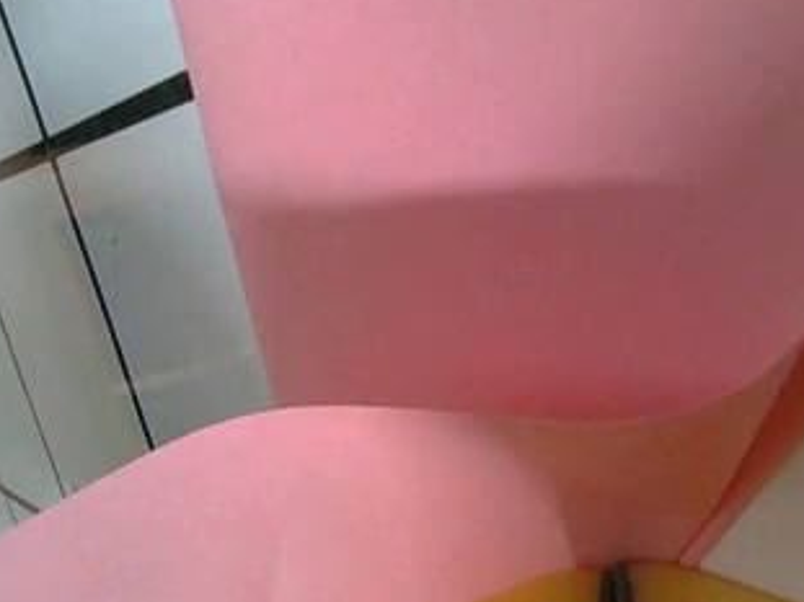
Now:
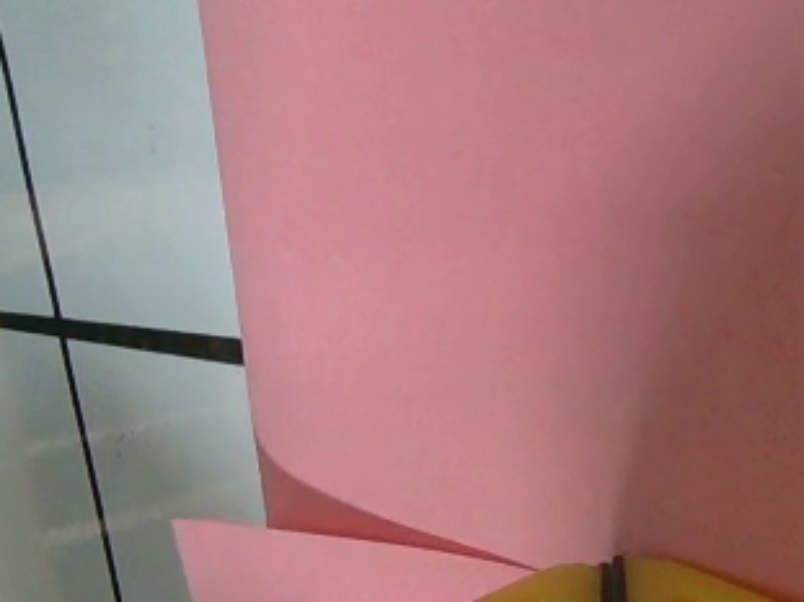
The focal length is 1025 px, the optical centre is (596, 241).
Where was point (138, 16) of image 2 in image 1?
out of view
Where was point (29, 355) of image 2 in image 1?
[33, 192]
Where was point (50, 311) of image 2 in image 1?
[38, 132]
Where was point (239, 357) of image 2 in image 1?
[186, 94]
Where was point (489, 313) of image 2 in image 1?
out of view
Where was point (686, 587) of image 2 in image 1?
on the gripper
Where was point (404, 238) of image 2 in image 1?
out of view
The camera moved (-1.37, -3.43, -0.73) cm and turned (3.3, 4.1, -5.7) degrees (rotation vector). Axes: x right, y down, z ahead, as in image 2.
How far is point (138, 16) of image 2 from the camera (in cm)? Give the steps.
Match in image 1: out of view, so can't triangulate
Depth by eye ≈ 14.4 cm
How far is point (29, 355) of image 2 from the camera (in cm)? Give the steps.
Match in image 1: (33, 192)
Lens distortion: small
Without the rotation = (33, 192) rotated by (-3.3, -4.1, 5.7) degrees = (-60, 188)
Shift in y = 188 - 355 = -167 px
Pixels from centre = 188 - 241 = -53 px
Depth = (focal length × move down - pixels from centre × move ahead) / shift = (1025 × (-3.43) - (-53) × (-0.73)) / (-167) = (-3515.75 - 38.69) / (-167) = -3554.44 / (-167) = 21.3 cm
